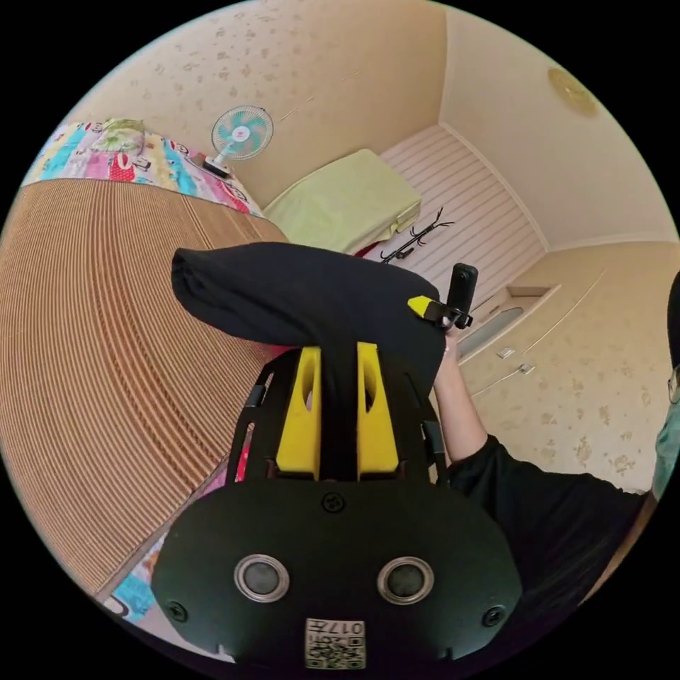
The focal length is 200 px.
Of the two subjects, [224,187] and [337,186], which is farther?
[337,186]

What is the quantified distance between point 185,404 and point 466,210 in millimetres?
2943

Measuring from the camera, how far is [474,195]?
5.676ft

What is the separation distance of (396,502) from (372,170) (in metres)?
2.504

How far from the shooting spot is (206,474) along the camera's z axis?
0.222m

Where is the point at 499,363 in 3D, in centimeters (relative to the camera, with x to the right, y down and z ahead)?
(98.4, 9.6, 104.4)

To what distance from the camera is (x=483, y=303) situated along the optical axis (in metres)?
2.121

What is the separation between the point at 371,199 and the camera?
1.674 metres

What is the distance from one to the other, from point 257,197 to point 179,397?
199.6 centimetres

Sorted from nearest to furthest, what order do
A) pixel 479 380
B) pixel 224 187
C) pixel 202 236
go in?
1. pixel 202 236
2. pixel 224 187
3. pixel 479 380

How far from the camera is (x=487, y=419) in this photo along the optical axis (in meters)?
0.792

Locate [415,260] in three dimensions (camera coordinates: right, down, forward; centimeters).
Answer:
(84.3, -102.8, 214.1)

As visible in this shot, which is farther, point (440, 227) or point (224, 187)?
point (440, 227)

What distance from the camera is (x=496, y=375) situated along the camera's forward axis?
0.980 metres

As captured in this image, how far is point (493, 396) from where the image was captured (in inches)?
34.57

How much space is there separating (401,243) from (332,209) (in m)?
0.857

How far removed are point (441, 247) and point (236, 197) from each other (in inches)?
85.22

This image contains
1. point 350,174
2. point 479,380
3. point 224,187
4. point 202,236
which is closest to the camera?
point 202,236

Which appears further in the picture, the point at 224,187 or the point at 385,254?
the point at 385,254

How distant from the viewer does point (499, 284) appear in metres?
2.015

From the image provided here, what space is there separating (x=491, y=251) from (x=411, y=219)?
1.102 m

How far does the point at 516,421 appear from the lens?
639 mm

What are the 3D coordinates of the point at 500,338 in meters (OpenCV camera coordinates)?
(1.167, -0.066, 1.224)
